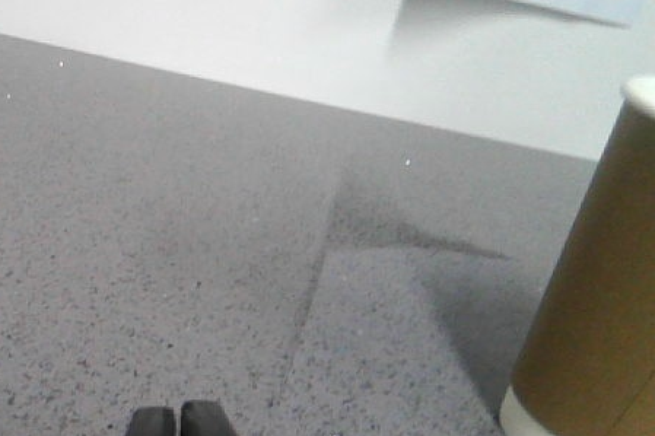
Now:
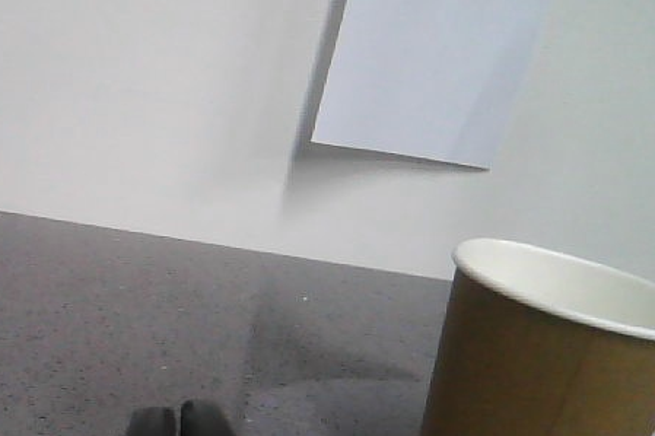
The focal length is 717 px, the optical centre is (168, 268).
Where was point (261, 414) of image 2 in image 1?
[358, 272]
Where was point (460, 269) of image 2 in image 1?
[628, 103]
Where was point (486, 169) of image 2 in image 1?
[627, 26]
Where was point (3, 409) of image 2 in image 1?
[93, 244]
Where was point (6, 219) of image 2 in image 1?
[94, 62]
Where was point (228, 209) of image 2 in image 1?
[330, 63]
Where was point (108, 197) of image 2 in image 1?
[201, 43]
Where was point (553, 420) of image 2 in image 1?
out of view
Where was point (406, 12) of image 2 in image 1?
out of view
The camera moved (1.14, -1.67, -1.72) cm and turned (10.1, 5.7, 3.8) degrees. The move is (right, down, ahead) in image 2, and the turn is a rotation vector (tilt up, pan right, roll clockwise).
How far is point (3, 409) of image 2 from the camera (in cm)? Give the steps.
Match in image 1: (93, 244)
Lens distortion: small
Corrected for the turn = (93, 244) rotated by (-10.1, -5.7, -3.8) degrees = (21, 379)
Disparity in y = 379 - 409 = -30 px
Pixels from centre = 379 - 268 = 111 px
Depth = (focal length · move down - pixels from centre · move ahead) / disparity = (717 · (-1.67) - 111 · (-1.72)) / (-30) = (-1197.39 - (-190.92)) / (-30) = -1006.47 / (-30) = 33.5 cm
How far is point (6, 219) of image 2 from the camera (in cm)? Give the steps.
Match in image 1: (94, 62)
Lens distortion: small
Corrected for the turn = (94, 62) rotated by (-10.1, -5.7, -3.8) degrees = (15, 199)
Disparity in y = 199 - 219 = -20 px
Pixels from centre = 199 - 268 = -69 px
Depth = (focal length · move down - pixels from centre · move ahead) / disparity = (717 · (-1.67) - (-69) · (-1.72)) / (-20) = (-1197.39 - 118.68) / (-20) = -1316.07 / (-20) = 65.8 cm
